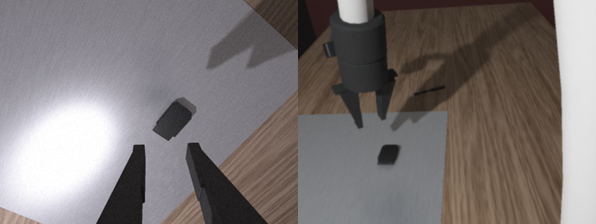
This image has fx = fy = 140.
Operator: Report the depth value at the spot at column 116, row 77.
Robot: 16.5 centimeters
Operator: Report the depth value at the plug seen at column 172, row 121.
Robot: 17.4 centimeters
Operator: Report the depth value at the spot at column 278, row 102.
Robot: 17.2 centimeters
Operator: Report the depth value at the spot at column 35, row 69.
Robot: 16.4 centimeters
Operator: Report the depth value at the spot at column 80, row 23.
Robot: 14.7 centimeters
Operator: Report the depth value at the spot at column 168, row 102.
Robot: 17.4 centimeters
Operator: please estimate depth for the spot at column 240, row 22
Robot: 14.4 centimeters
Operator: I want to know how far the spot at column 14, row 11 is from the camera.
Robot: 14.5 centimeters
